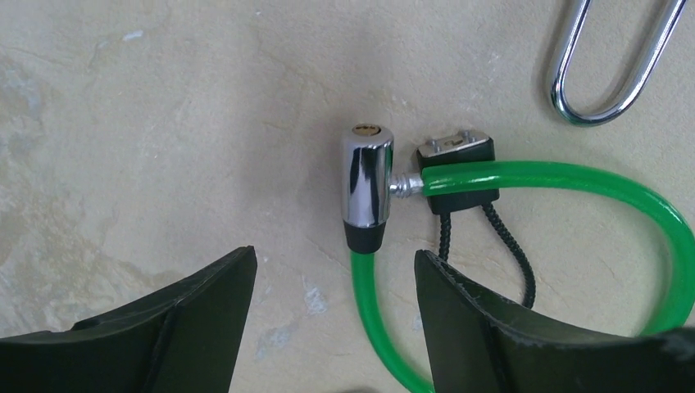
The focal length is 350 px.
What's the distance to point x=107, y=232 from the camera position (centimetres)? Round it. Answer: Roughly 19 centimetres from the viewpoint.
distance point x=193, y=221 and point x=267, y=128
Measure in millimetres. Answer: About 65 millimetres apart.
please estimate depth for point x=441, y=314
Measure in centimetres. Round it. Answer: That's 11 centimetres.
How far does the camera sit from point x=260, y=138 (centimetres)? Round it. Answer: 17 centimetres, roughly.
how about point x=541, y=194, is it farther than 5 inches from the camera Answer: Yes.
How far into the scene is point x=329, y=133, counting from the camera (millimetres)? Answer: Its depth is about 169 millimetres.
